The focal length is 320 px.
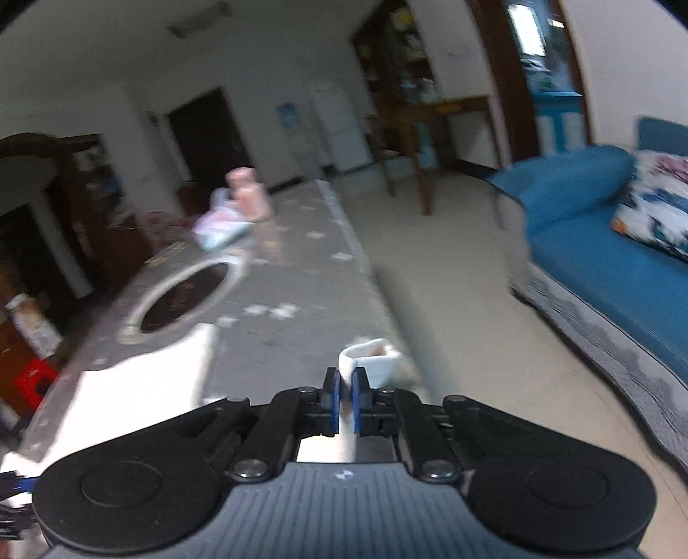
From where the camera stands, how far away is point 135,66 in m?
3.12

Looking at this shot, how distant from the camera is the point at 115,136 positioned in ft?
10.06

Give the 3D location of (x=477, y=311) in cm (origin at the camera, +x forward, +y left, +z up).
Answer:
(122.2, -54.5, -5.9)

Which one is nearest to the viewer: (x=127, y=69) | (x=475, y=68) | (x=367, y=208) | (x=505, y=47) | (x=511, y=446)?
(x=511, y=446)

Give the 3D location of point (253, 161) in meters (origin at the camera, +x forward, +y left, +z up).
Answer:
(4.375, 1.350, 2.056)

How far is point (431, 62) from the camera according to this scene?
2246 millimetres

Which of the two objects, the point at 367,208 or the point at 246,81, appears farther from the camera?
the point at 246,81

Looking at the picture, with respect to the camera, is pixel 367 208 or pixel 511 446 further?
pixel 367 208

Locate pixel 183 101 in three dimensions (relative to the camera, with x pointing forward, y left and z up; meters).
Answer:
(3.687, 2.401, 2.937)

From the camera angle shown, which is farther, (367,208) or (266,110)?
(266,110)

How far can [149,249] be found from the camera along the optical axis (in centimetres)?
369.2

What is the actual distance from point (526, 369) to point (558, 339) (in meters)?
0.19

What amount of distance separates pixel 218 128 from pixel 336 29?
2.38 meters

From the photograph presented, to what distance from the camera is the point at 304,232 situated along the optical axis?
60.2 centimetres

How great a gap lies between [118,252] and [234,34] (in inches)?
139.99

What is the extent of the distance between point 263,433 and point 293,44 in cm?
523.8

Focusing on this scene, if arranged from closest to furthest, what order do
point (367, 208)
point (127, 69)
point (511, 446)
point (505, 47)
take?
point (511, 446) → point (505, 47) → point (367, 208) → point (127, 69)

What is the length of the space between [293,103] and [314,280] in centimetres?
468.0

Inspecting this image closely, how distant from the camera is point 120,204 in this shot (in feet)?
10.97

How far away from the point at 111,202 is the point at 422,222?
3743mm

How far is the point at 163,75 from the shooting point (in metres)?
3.38

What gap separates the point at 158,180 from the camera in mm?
3523

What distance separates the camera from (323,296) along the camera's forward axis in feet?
1.23
